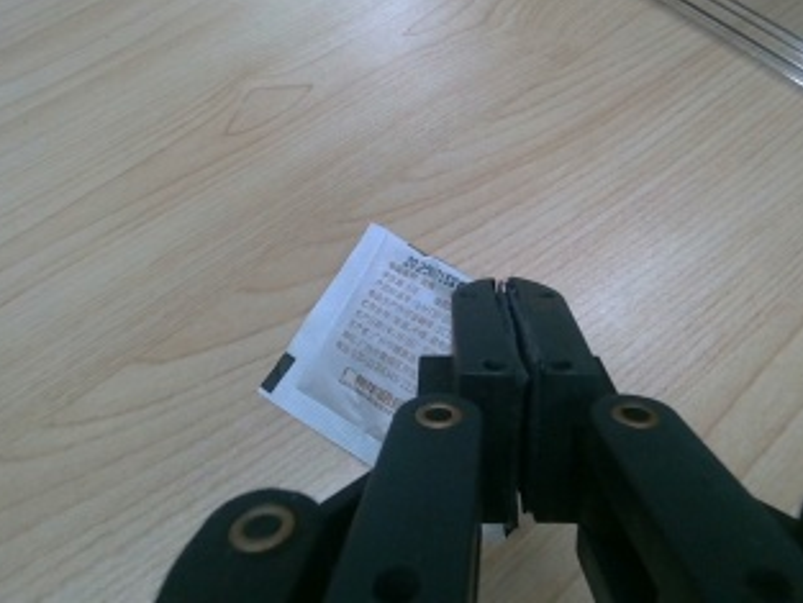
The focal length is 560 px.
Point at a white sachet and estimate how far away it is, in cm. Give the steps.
Position in the image: (365, 337)
Edges: (314, 427), (429, 258)
Size in pixels = √((429 − 314)² + (427 − 258)²) = 204 px
Real size ≈ 5.1 cm
Distance from the camera = focal length × real size ÷ size in pixels = 560 × 5.1 ÷ 204 = 14.0 cm
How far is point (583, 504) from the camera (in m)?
0.077
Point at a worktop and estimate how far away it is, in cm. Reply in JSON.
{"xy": [134, 155], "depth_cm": 16.7}
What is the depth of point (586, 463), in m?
0.076
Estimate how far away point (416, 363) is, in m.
0.132
